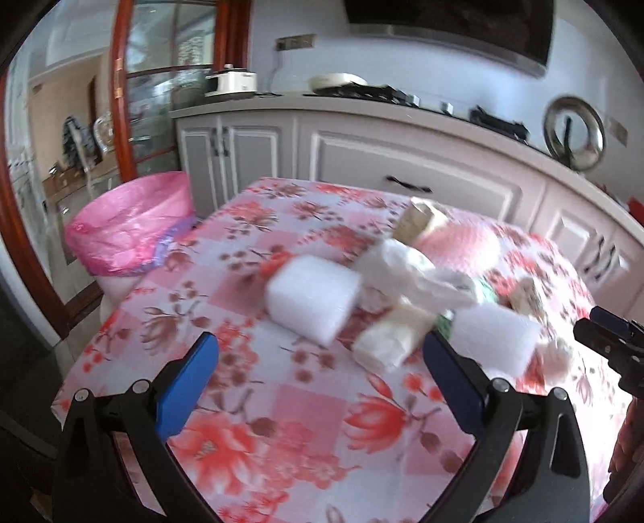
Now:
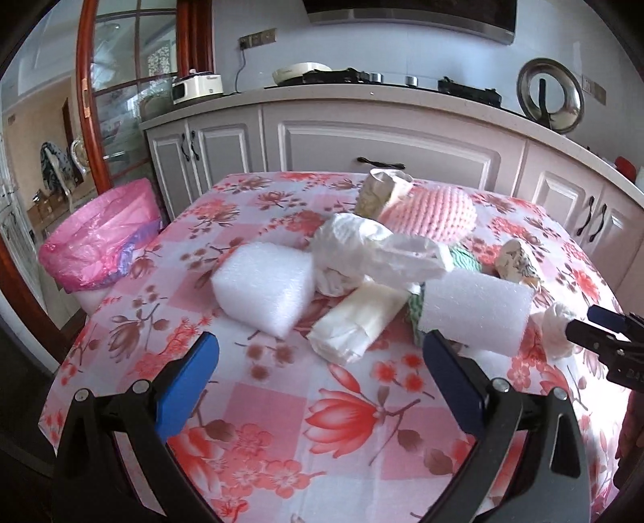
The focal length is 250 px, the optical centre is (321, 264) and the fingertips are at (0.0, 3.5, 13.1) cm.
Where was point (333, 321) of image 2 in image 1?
[376, 335]
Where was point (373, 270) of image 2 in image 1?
[415, 295]
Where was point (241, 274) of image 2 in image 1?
[297, 285]
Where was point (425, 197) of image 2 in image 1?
[458, 231]
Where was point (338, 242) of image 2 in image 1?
[387, 267]
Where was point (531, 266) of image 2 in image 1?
[540, 302]
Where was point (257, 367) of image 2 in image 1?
[302, 371]
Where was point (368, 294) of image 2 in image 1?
[404, 314]
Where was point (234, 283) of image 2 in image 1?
[289, 293]
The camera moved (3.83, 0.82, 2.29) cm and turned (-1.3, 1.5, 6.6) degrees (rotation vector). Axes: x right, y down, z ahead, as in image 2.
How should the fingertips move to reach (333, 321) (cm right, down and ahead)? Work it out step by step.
In image 1: (376, 335)
Lens distortion: too large to triangulate
Depth by eye: about 18.3 cm
Right of the camera = (x - centre x) * depth / focal length = (333 - 321) * 18.3 / 250 = 0.9 cm
Down from the camera = (y - centre y) * depth / focal length = (321 - 264) * 18.3 / 250 = 4.2 cm
From the fingertips = (right, down, depth) - fingertips = (0.9, 4.2, 18.3) - (0.0, 3.5, 13.1) = (0.9, 0.7, 5.2) cm
Is that point where the fingertips would close? no
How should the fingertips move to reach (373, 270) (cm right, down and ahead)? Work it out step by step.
In image 1: (415, 295)
Lens distortion: too large to triangulate
Depth by eye: about 17.8 cm
Right of the camera = (x - centre x) * depth / focal length = (373 - 321) * 17.8 / 250 = 3.7 cm
Down from the camera = (y - centre y) * depth / focal length = (270 - 264) * 17.8 / 250 = 0.4 cm
From the fingertips = (right, down, depth) - fingertips = (3.7, 0.4, 17.8) - (0.0, 3.5, 13.1) = (3.7, -3.1, 4.7) cm
Is that point where the fingertips would close? no
